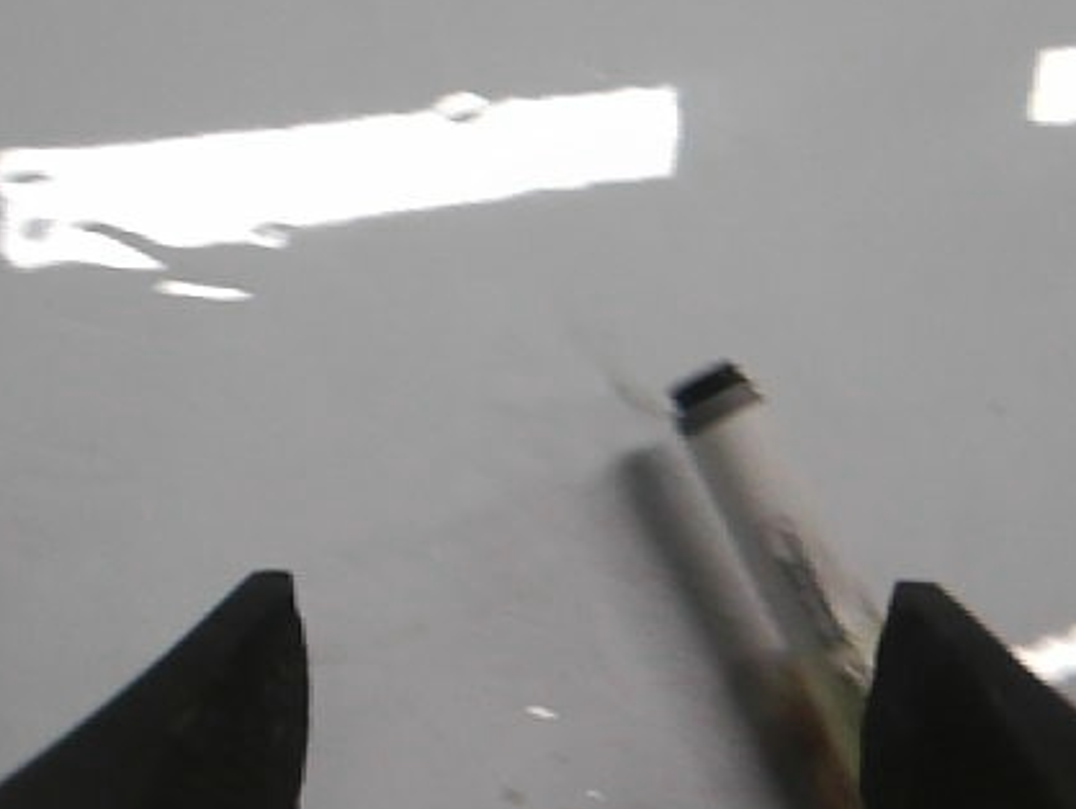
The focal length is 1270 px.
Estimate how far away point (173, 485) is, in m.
0.203
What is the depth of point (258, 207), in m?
0.223
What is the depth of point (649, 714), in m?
0.218
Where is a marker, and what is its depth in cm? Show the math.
Position in the image: (827, 614)
Opposite edges: (758, 589), (832, 555)
Size in pixels = √((832 - 758)² + (589 - 555)²) = 81 px
Real size ≈ 1.4 cm
Distance from the camera = focal length × real size / size in pixels = 1270 × 1.4 / 81 = 22.0 cm
